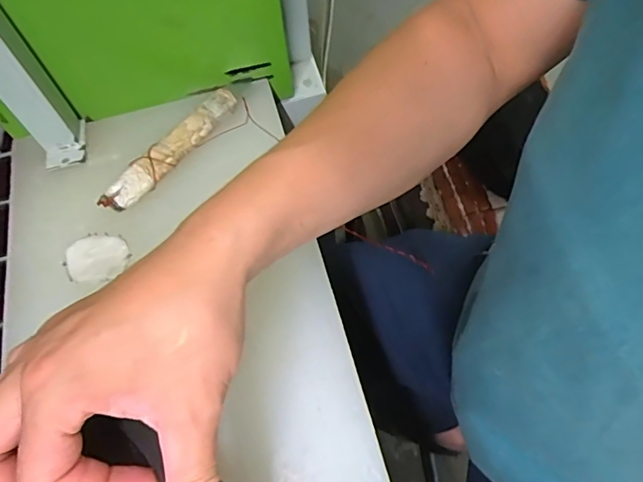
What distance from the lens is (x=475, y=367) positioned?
1.054 feet

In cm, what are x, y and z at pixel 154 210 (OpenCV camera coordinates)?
(-13.5, -2.5, 40.1)

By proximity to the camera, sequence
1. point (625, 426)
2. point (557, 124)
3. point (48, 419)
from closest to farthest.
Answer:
point (48, 419) → point (625, 426) → point (557, 124)

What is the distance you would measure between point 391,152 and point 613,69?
11.6 cm

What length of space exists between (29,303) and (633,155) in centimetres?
38.9

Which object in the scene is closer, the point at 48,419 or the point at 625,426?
the point at 48,419

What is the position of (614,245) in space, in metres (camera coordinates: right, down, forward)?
(0.131, 0.002, 0.221)

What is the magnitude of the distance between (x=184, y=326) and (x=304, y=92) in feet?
1.12

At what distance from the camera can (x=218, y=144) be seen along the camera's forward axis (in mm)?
427

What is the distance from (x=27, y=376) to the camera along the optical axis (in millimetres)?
198

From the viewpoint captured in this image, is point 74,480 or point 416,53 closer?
point 74,480

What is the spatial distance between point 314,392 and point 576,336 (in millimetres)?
162

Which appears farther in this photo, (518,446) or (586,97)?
(518,446)

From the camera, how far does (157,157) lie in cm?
41.0

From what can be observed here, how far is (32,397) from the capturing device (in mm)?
194

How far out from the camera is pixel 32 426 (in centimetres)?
19.6

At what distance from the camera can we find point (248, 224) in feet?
0.77

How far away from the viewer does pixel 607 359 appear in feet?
0.75

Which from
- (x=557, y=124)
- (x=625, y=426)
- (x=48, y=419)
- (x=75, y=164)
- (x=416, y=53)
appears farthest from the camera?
(x=75, y=164)

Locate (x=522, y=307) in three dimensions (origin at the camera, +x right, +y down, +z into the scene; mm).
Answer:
(111, 36, 274)

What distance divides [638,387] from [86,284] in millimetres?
352

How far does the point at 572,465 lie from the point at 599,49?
0.22m

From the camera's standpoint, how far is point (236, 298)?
22.8 cm
